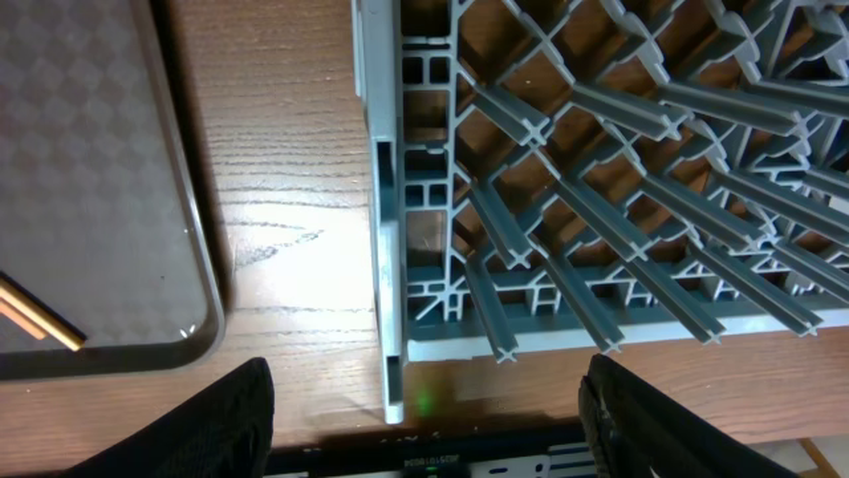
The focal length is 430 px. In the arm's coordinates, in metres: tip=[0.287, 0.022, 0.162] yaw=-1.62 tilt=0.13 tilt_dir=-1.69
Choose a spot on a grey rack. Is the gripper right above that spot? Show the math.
Grey rack: pixel (747, 280)
Going straight down, the gripper lands at: (395, 246)
Gap right in the image ≈ 0.211 m
Gap up in the image ≈ -0.058 m
Image right, in the arm's axes = (cos(yaw), sin(yaw)) = (cos(-1.62), sin(-1.62)) = (-0.049, -0.999)
Image up, in the arm's axes = (-sin(yaw), cos(yaw)) = (0.999, -0.049)
Move = gap right · image right + gap up · image up = 0.211 · (-0.049, -0.999) + (-0.058) · (0.999, -0.049) = (-0.068, -0.208) m
Goal = tip + move = (0.287, 0.022) + (-0.068, -0.208) = (0.219, -0.186) m
Distance to move = √((-0.068)² + (-0.208)²) = 0.219 m
Lined up (within 0.02 m)? 0.219 ≥ 0.02, so no
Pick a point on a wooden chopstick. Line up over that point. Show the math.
Wooden chopstick: pixel (19, 300)
Going straight down, the gripper lands at: (395, 246)
Gap right in the image ≈ -0.225 m
Gap up in the image ≈ -0.076 m
Image right, in the arm's axes = (cos(yaw), sin(yaw)) = (cos(-1.62), sin(-1.62)) = (-0.049, -0.999)
Image up, in the arm's axes = (-sin(yaw), cos(yaw)) = (0.999, -0.049)
Move = gap right · image right + gap up · image up = -0.225 · (-0.049, -0.999) + (-0.076) · (0.999, -0.049) = (-0.065, 0.228) m
Goal = tip + move = (0.287, 0.022) + (-0.065, 0.228) = (0.222, 0.250) m
Distance to move = √((-0.065)² + 0.228²) = 0.237 m
Lined up before the move (within 0.02 m)? 0.237 ≥ 0.02, so no
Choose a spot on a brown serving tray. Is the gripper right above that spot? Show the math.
Brown serving tray: pixel (104, 251)
Going straight down, the gripper lands at: (395, 246)
Gap right in the image ≈ -0.168 m
Gap up in the image ≈ -0.046 m
Image right, in the arm's axes = (cos(yaw), sin(yaw)) = (cos(-1.62), sin(-1.62)) = (-0.049, -0.999)
Image up, in the arm's axes = (-sin(yaw), cos(yaw)) = (0.999, -0.049)
Move = gap right · image right + gap up · image up = -0.168 · (-0.049, -0.999) + (-0.046) · (0.999, -0.049) = (-0.038, 0.170) m
Goal = tip + move = (0.287, 0.022) + (-0.038, 0.170) = (0.249, 0.192) m
Distance to move = √((-0.038)² + 0.170²) = 0.174 m
Lined up (within 0.02 m)? 0.174 ≥ 0.02, so no
